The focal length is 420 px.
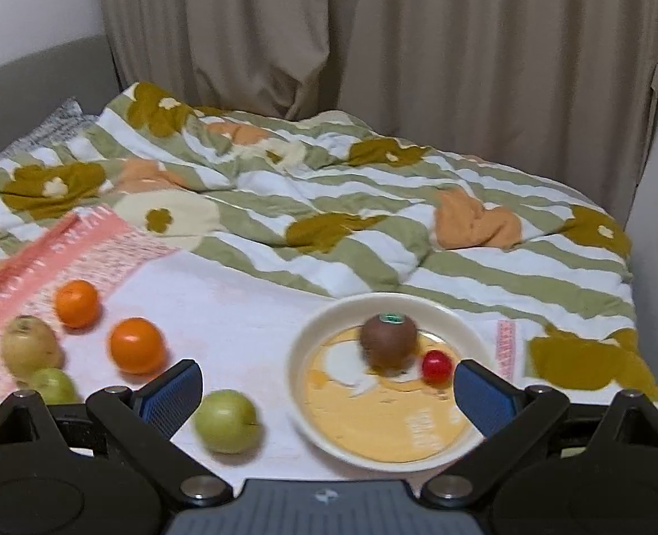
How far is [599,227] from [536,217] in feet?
0.679

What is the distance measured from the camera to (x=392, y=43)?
128.3cm

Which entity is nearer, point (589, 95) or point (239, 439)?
point (239, 439)

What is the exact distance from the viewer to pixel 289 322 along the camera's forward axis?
0.451 m

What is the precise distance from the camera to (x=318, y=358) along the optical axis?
0.405 meters

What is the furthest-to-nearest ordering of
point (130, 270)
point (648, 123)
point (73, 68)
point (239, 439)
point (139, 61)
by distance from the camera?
point (139, 61) > point (73, 68) > point (648, 123) > point (130, 270) > point (239, 439)

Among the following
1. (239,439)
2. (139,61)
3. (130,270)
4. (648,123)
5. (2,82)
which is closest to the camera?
(239,439)

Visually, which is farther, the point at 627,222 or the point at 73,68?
the point at 73,68

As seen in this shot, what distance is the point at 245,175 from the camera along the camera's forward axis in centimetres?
108.8

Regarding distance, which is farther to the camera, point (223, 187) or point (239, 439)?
point (223, 187)

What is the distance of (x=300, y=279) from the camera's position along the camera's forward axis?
2.410 ft

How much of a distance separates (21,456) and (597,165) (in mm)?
1571

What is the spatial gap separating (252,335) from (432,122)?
3.979 ft

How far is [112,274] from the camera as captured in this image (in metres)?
0.506

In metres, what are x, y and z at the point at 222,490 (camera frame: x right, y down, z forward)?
(-0.016, 0.034, 0.057)

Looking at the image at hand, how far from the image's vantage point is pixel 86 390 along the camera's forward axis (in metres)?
0.361

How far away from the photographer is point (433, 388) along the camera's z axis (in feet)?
1.240

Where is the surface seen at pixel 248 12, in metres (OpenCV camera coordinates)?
(-0.281, -0.901, 1.277)

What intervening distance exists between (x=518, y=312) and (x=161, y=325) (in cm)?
58.7

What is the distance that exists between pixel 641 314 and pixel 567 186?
48.6 cm

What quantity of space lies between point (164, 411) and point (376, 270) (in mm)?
687

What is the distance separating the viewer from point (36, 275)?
496 millimetres

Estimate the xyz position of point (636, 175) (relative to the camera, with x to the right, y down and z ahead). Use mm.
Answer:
(980, -292, 1058)
